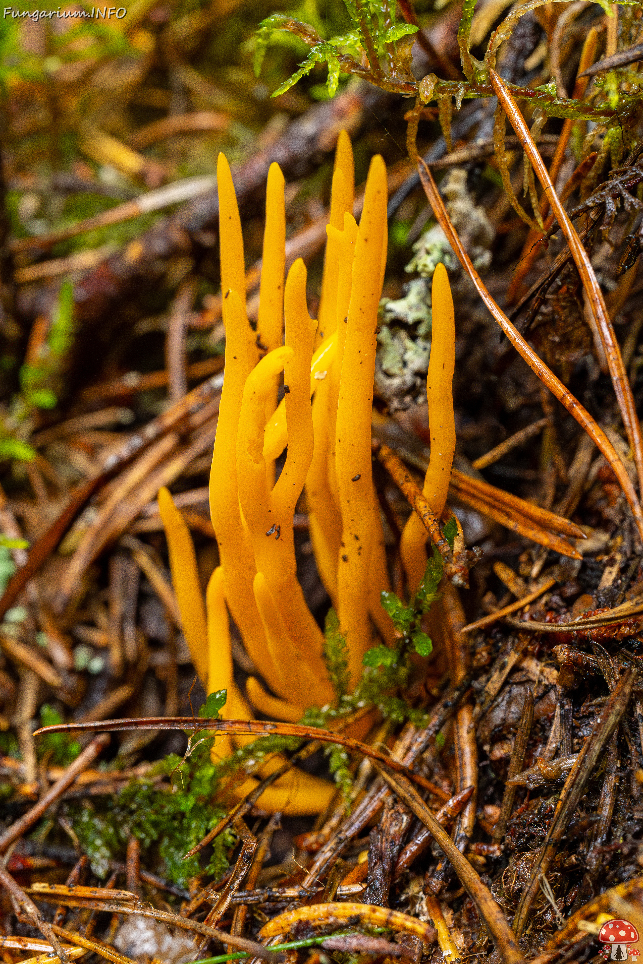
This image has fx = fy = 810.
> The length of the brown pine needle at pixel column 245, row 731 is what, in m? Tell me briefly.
0.045m.
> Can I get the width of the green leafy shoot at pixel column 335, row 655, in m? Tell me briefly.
I'd estimate 0.003m.
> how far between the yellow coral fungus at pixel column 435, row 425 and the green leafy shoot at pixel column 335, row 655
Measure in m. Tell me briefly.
It's about 0.030m.
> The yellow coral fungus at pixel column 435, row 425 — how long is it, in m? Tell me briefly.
Somewhere around 0.033m.
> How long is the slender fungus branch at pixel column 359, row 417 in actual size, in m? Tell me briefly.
It's 0.053m long.
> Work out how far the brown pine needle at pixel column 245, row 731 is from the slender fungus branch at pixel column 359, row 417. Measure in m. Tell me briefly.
Around 0.036m, point to point.
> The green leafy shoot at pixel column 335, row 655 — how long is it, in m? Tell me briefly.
I'd say 0.010m.
